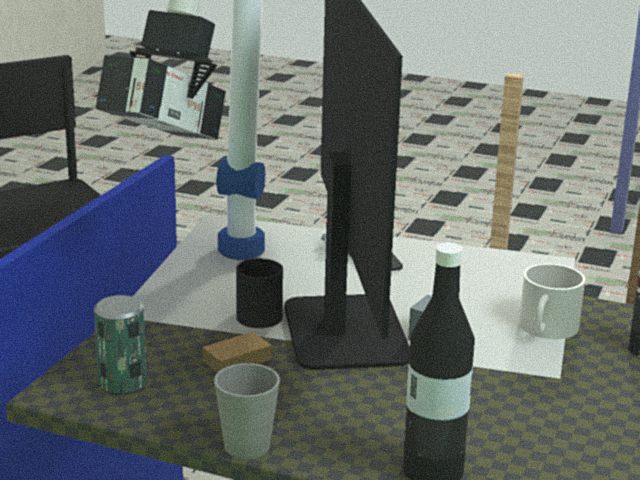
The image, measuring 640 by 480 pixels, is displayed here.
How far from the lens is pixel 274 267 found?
1.832 m

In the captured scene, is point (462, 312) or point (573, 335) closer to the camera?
point (462, 312)

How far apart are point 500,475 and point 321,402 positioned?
27.4 cm

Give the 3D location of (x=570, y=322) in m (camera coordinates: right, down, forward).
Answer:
(0.377, 0.124, 1.793)

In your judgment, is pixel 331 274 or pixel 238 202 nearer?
pixel 331 274

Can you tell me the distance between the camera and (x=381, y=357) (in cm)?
171.3

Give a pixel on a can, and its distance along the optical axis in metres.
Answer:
(120,344), 1.587 metres

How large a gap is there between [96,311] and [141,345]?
0.254 ft

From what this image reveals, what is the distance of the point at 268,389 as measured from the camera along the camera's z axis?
1.507 m

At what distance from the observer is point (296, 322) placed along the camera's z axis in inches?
71.10

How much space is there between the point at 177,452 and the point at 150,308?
0.390m

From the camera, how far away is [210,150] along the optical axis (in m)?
5.331

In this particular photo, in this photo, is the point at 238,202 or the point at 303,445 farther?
the point at 238,202

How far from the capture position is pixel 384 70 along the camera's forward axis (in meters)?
1.403

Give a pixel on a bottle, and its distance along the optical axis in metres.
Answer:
[439,378], 1.383 metres

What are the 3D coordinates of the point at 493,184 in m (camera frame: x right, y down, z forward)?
(0.732, -0.234, 5.023)

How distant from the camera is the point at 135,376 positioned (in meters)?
1.617

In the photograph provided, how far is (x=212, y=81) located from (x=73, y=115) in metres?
2.776

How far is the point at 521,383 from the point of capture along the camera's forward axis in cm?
167.5
